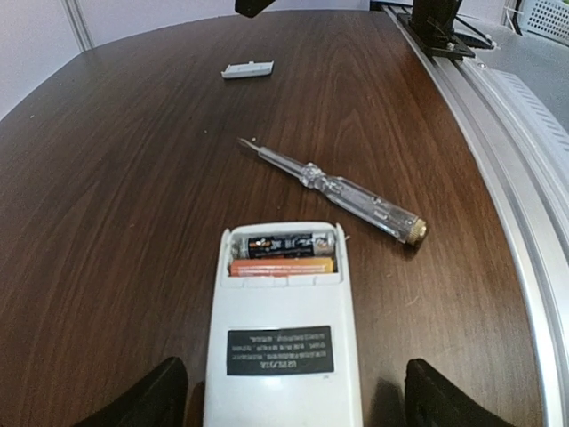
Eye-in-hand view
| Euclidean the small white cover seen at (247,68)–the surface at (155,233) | 8.1 in. |
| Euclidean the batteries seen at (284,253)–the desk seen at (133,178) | 5.1 in. |
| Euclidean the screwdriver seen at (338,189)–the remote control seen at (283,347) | 3.5 in. |
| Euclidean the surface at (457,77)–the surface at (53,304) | 15.3 in. |
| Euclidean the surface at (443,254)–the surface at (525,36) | 24.8 in. |
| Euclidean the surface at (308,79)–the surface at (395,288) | 8.2 in. |
